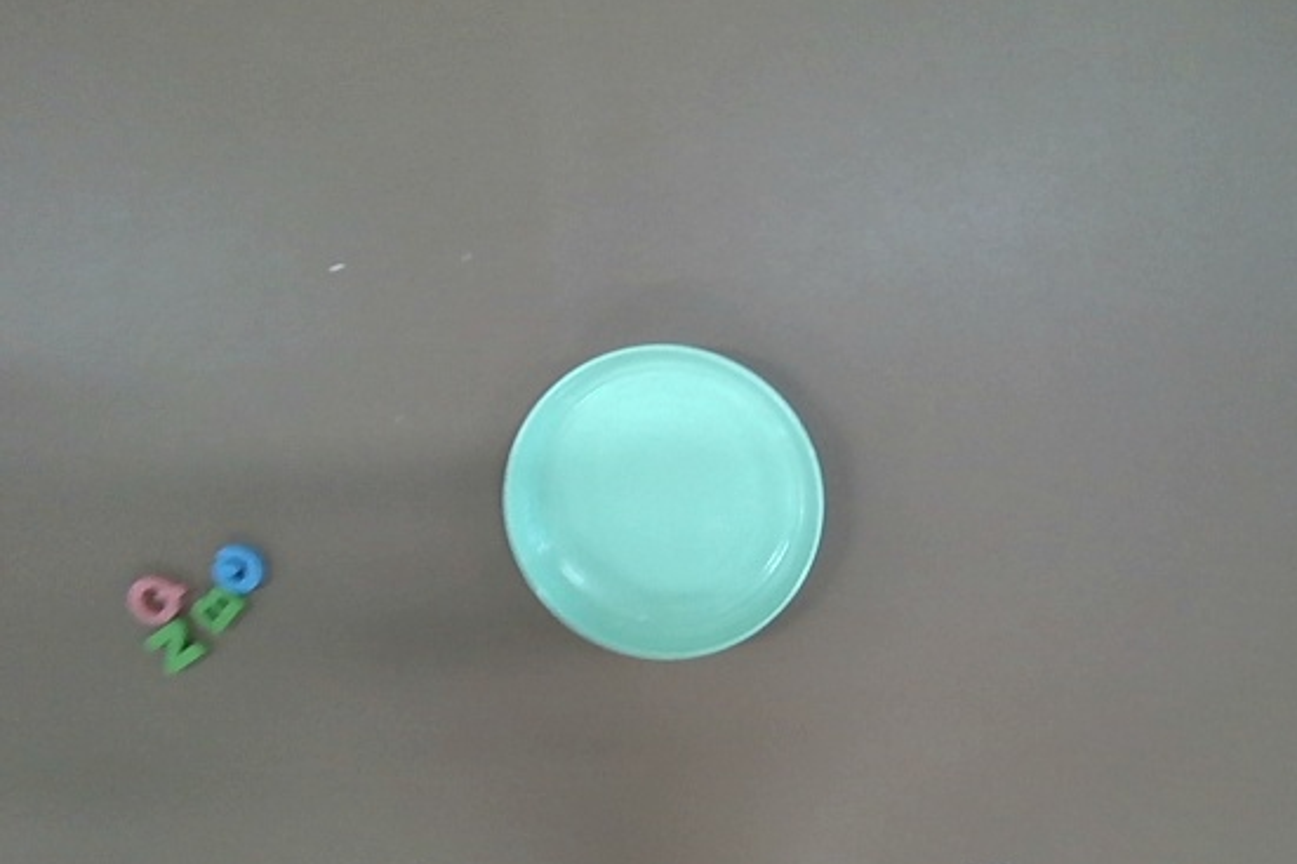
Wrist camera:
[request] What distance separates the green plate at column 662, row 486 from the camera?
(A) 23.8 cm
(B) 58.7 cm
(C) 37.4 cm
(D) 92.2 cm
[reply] (B)
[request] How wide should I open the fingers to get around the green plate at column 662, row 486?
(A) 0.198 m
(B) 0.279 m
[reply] (A)
